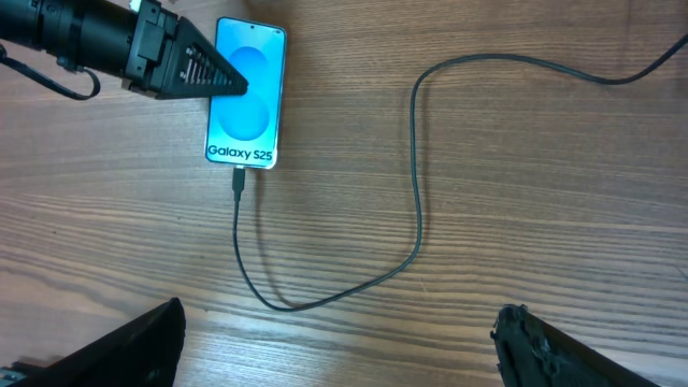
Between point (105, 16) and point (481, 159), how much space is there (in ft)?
1.08

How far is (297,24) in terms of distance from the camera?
0.37m

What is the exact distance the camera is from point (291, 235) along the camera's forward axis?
368mm

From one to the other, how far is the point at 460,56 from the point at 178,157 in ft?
1.06

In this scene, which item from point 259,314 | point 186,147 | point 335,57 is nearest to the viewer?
point 335,57

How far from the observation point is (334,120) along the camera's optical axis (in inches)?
13.98

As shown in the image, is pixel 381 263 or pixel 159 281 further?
pixel 159 281

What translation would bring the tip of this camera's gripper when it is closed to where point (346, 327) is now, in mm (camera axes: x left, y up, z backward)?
(-6, -102, -258)

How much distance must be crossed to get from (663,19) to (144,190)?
53.6 centimetres

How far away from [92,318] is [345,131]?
0.40m

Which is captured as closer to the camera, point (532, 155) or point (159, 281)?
point (532, 155)

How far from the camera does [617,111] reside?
0.947 ft

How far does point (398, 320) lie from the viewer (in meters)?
0.34

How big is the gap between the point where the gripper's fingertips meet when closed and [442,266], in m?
0.25

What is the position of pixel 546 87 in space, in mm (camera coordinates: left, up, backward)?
(-181, 92, -303)

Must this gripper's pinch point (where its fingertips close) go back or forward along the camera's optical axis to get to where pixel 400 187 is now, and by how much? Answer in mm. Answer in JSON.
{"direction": "forward", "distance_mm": 243}

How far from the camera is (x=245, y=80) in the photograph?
1.115ft

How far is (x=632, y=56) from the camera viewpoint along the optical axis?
0.29m

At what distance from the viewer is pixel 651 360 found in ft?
0.93

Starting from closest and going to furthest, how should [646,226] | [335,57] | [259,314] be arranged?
[646,226] → [335,57] → [259,314]

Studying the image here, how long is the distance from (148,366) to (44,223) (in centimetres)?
52.4

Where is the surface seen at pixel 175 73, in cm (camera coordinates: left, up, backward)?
(13.9, 10.0, -29.2)

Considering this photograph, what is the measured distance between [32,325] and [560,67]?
697 mm

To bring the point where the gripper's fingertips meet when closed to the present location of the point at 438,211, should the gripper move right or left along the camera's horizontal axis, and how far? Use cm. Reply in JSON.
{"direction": "right", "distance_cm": 9.2}

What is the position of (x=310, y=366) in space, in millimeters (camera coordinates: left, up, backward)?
(32, -182, -364)

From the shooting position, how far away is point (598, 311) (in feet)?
0.96

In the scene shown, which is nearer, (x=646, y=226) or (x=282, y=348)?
(x=646, y=226)
